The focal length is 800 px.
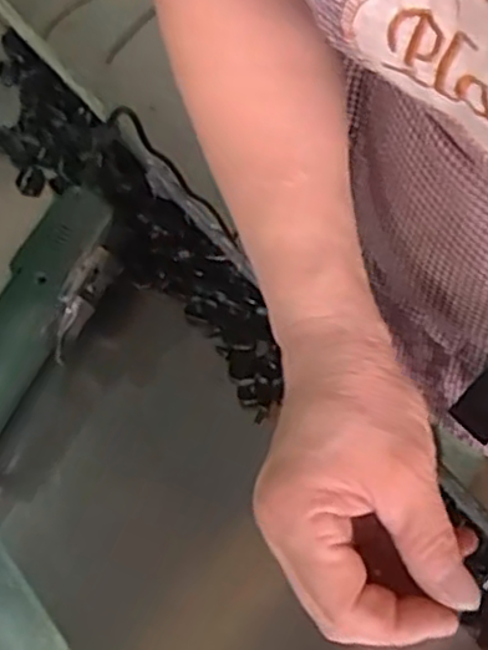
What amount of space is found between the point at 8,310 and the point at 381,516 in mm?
263

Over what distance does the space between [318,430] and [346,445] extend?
0.039 ft

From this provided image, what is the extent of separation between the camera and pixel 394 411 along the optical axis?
29.9 cm

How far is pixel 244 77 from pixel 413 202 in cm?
10.5

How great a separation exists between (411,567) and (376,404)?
62mm

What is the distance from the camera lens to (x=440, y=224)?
0.374 m

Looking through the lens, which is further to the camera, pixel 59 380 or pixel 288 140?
pixel 59 380

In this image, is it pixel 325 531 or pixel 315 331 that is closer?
pixel 325 531

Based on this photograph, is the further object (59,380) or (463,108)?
(59,380)

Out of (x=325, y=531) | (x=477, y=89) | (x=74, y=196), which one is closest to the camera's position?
(x=477, y=89)

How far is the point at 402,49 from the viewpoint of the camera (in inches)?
10.02

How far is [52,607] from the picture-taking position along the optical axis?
2.085m

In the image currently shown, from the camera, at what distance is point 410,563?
294mm

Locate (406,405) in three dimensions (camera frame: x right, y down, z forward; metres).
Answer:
(0.062, 0.031, 0.301)

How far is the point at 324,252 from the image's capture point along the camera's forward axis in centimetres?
32.3

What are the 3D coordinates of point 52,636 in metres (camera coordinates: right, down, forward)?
(-0.488, 0.806, 2.115)

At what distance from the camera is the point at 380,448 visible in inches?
11.51

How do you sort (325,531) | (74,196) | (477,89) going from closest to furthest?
(477,89) → (325,531) → (74,196)

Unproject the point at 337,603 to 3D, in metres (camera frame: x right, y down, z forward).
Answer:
(0.034, 0.100, 0.285)

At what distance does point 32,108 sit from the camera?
0.572m

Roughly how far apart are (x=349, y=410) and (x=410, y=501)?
0.040m

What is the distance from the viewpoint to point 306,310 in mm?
319

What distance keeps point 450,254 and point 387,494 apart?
13.7cm
